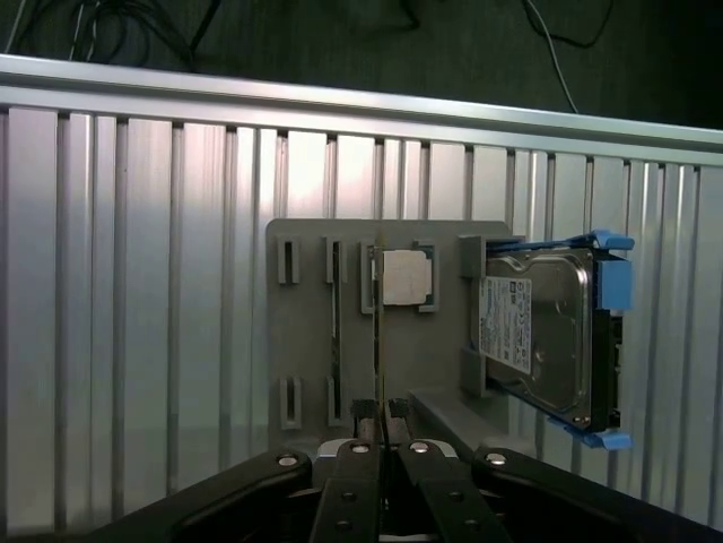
Between the hard drive at (541, 339) and the holder at (304, 339), the distance is 0.175 metres.
Between the spot at (146, 248) and the stick at (334, 324), the distance is 0.156 metres.
Between the spot at (198, 31) and the spot at (669, 438), the distance is 1.247 metres.
Between the spot at (183, 394) and the spot at (59, 247), the distance is 0.144 metres.
Between the spot at (76, 227) and the spot at (407, 299), the distance is 0.257 metres.
Judging by eye, the holder at (304, 339) is 0.353 metres from the camera.
The z-distance from the camera to the hard drive at (541, 339) is 0.274 metres.
Measured from the camera, the spot at (669, 438) sits behind the spot at (407, 299) by 0.078 metres.
